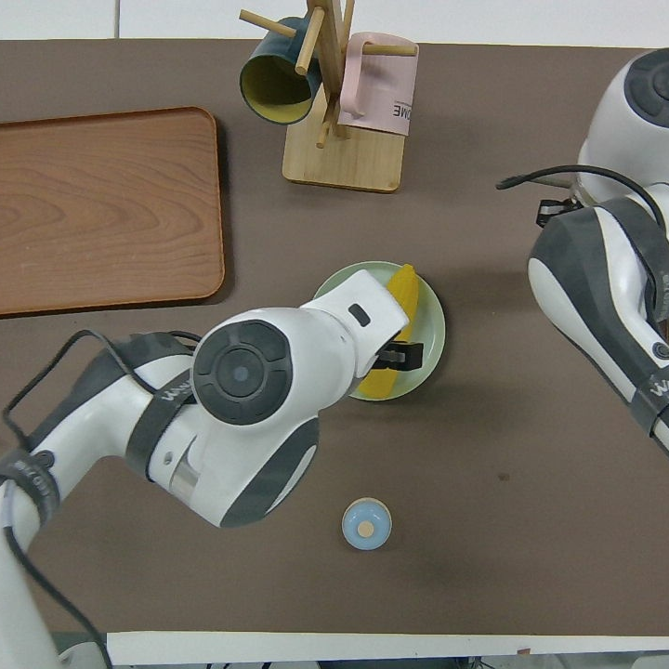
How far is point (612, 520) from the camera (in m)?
0.837
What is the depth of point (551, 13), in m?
0.891
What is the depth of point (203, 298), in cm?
84.5
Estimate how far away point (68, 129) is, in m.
0.873
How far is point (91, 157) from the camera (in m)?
0.871
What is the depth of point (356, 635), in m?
0.817
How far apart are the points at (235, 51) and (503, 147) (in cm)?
39.4
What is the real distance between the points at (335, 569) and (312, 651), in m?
0.108
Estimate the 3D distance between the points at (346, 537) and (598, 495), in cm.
33.5
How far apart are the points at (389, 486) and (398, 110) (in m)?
0.467
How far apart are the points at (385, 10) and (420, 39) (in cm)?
6.4
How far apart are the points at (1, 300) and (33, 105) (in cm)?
27.5
